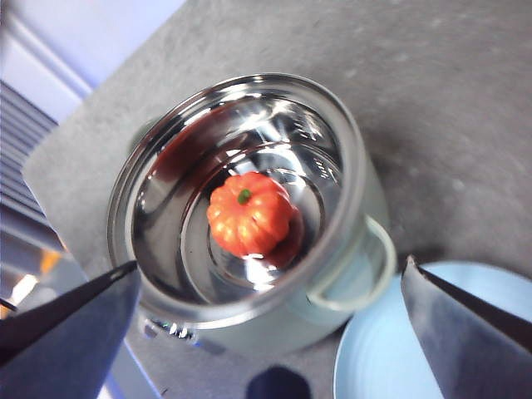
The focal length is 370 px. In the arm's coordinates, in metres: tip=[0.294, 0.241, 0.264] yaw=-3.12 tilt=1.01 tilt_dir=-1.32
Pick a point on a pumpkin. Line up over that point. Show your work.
Pumpkin: pixel (248, 214)
Going straight down, the gripper lands at: (363, 380)
Offset right in the picture: about -0.070 m
Offset up in the picture: about 0.120 m
Picture right, in the arm's axes = (cos(yaw), sin(yaw)) = (cos(-3.12), sin(-3.12)) = (-1.000, -0.022)
Picture up, in the arm's axes = (-sin(yaw), cos(yaw)) = (0.022, -1.000)
Move = offset right * picture right + offset up * picture up = -0.070 * (-1.000, -0.022) + 0.120 * (0.022, -1.000) = (0.073, -0.118) m
New position = tip + move = (0.294, 0.241) + (0.073, -0.118) = (0.367, 0.123) m
Distance to move = sqrt(0.073^2 + (-0.118)^2) = 0.139 m
Lined up already (within 0.02 m)? 0.139 >= 0.02, so no
